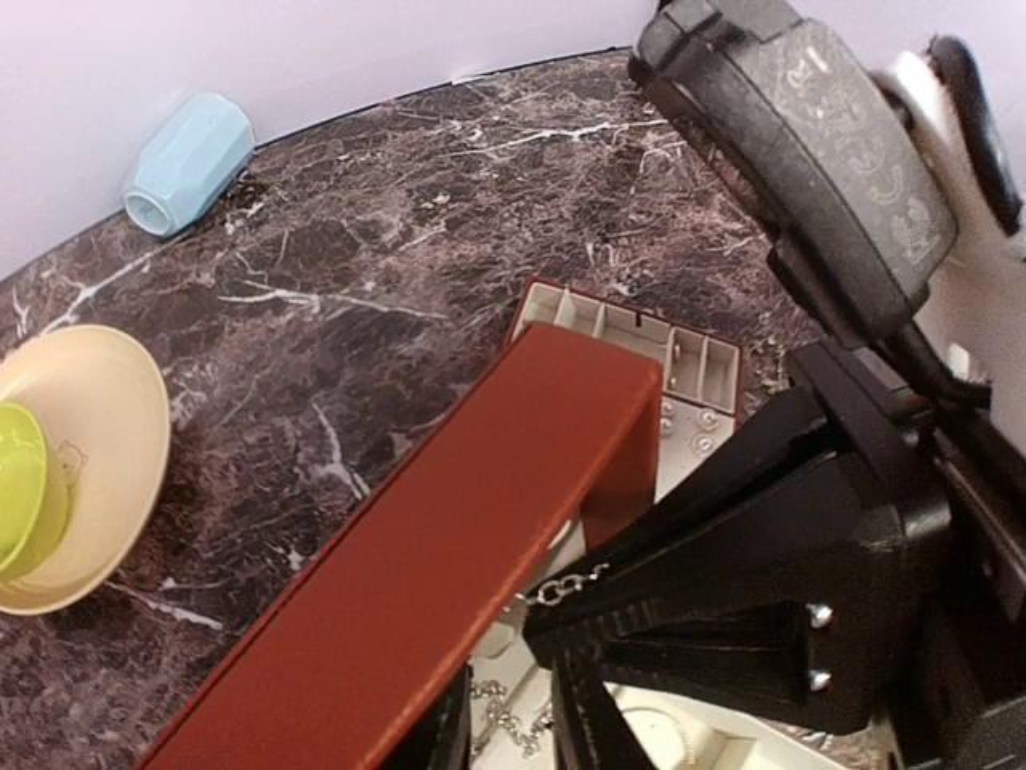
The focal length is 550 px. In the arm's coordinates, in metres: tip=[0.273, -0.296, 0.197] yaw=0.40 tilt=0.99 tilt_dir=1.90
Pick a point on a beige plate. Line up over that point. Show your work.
Beige plate: pixel (90, 384)
Spot straight below the gripper: (470, 694)
Offset right in the picture ≈ -0.267 m
Offset up in the picture ≈ 0.164 m
Picture right, in the arm's axes = (cos(yaw), sin(yaw)) = (cos(0.40), sin(0.40)) = (0.921, 0.389)
Picture up, in the arm's axes = (-sin(yaw), cos(yaw)) = (-0.389, 0.921)
Move = offset right × picture right + offset up × picture up = -0.267 × (0.921, 0.389) + 0.164 × (-0.389, 0.921) = (-0.310, 0.047) m
Goal = tip + move = (0.273, -0.296) + (-0.310, 0.047) = (-0.037, -0.249) m
Length of the move = √((-0.310)² + 0.047²) = 0.314 m
Lined up to begin with (within 0.02 m)? 0.314 ≥ 0.02, so no
